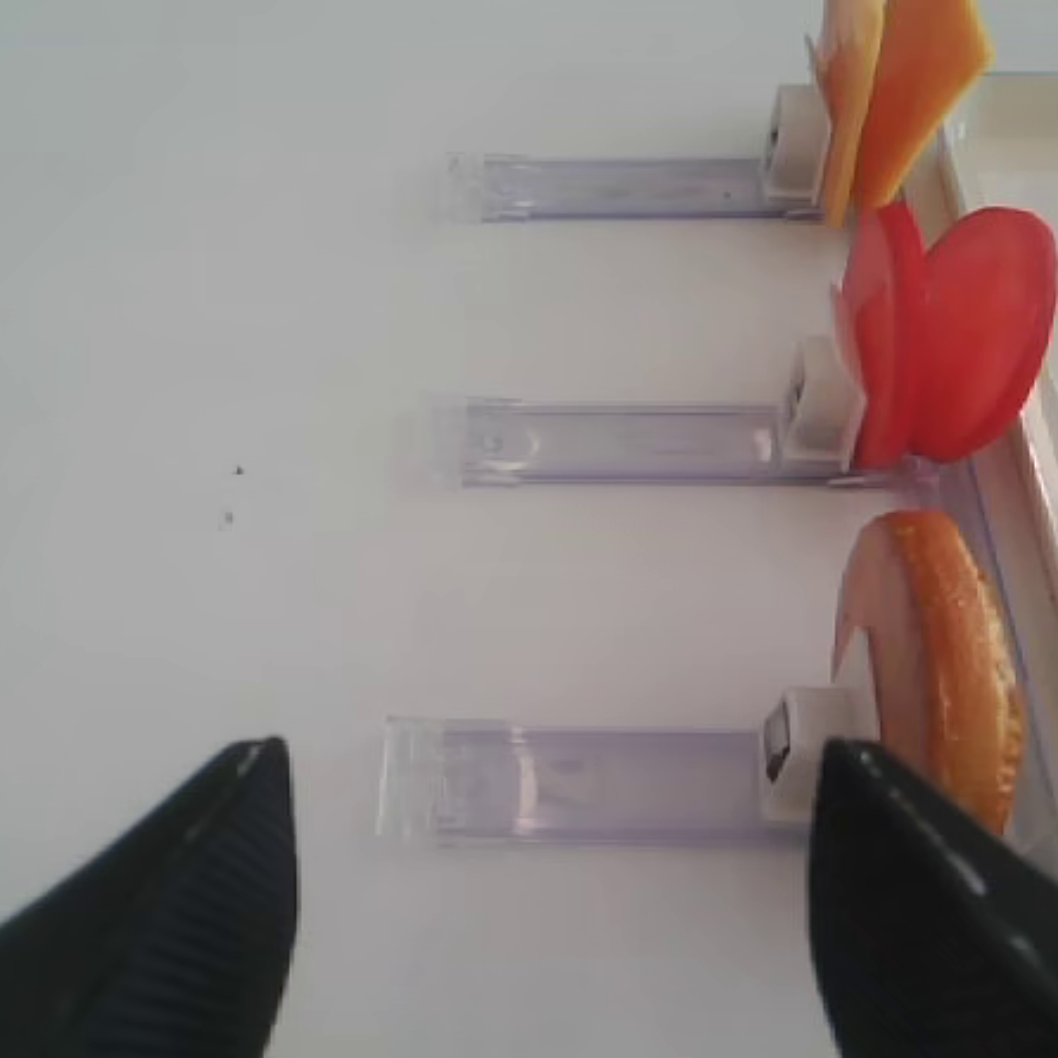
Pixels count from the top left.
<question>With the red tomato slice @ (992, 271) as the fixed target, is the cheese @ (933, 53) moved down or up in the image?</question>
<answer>Down.</answer>
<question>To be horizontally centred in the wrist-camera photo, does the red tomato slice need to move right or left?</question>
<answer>Left.</answer>
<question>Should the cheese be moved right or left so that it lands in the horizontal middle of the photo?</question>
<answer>Left.</answer>
